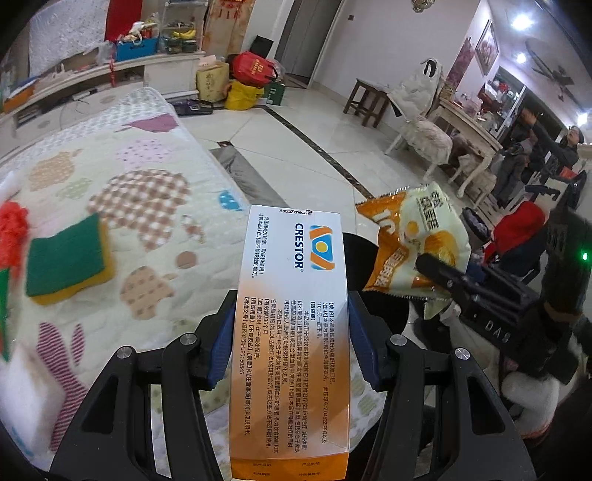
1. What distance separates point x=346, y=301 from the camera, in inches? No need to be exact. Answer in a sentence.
It's about 4 in away.
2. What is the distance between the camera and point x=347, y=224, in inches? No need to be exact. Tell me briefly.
Approximately 43 in.
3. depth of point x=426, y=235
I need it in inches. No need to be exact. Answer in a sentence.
It's about 7 in away.
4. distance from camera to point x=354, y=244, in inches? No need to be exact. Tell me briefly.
Close to 16 in.
